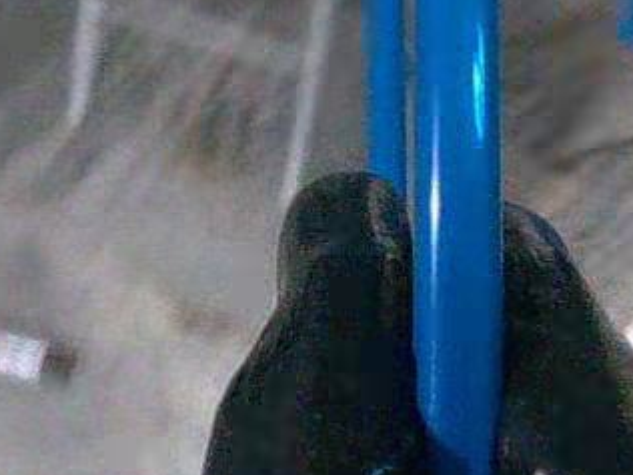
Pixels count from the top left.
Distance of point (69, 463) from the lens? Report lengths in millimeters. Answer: 889
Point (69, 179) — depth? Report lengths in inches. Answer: 46.0
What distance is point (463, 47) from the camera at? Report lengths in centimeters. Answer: 6.4
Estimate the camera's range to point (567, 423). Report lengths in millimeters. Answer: 61
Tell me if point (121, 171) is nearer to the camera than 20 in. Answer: Nope.
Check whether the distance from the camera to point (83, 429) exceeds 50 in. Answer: Nope.
